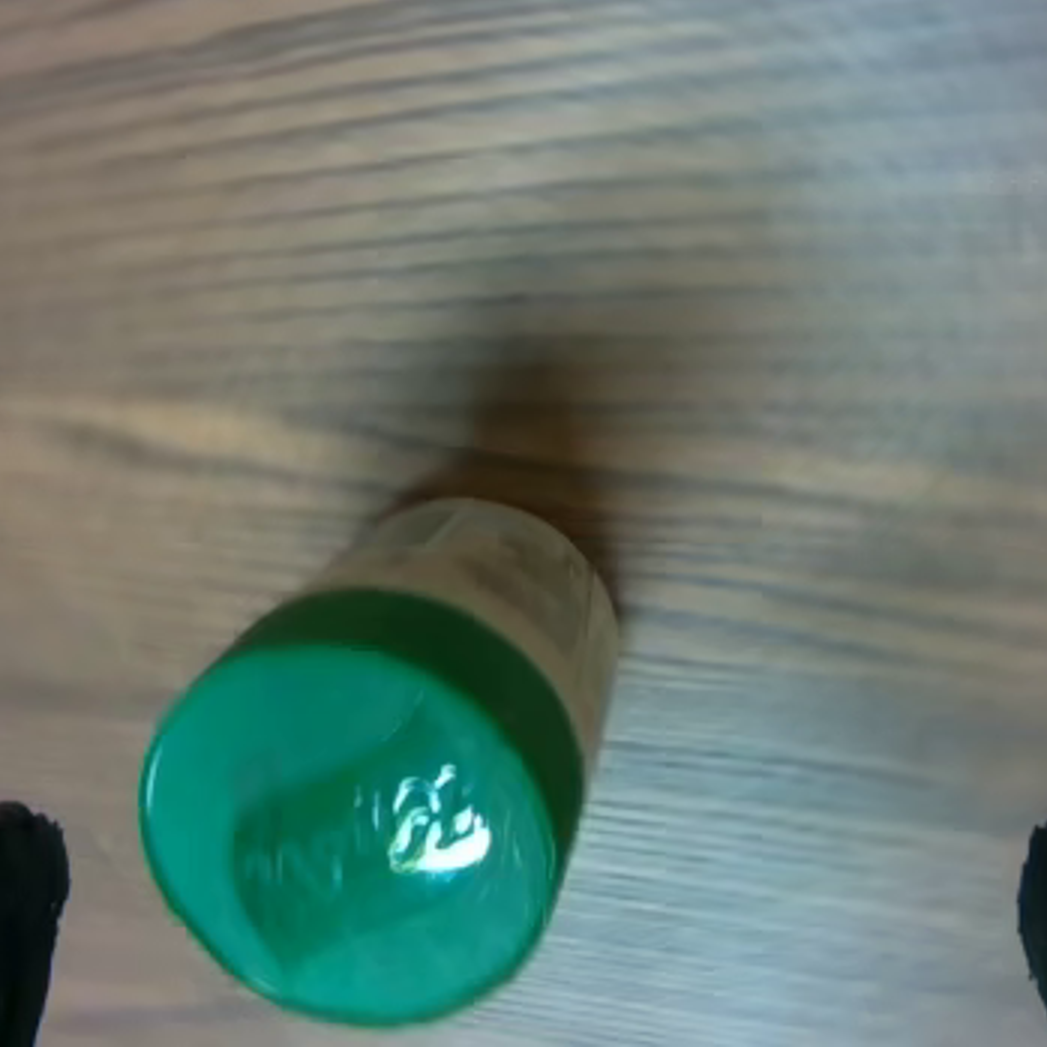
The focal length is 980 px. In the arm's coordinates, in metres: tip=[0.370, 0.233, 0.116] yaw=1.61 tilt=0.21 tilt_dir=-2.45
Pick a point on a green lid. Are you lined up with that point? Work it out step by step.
Green lid: pixel (361, 793)
Going straight down, the gripper lands at: (637, 520)
Error right in the image ~ -0.032 m
Error up in the image ~ -0.014 m
Image right, in the arm's axes = (cos(yaw), sin(yaw)) = (cos(1.61), sin(1.61)) = (-0.039, 0.999)
Image up, in the arm's axes = (-sin(yaw), cos(yaw)) = (-0.999, -0.039)
Move = error right * image right + error up * image up = -0.032 * (-0.039, 0.999) + (-0.014) * (-0.999, -0.039) = (0.015, -0.031) m
New position = tip + move = (0.370, 0.233) + (0.015, -0.031) = (0.385, 0.202) m
Length of the move = sqrt(0.015**2 + (-0.031)**2) = 0.034 m
Lined up (within 0.02 m)? 0.034 >= 0.02, so no
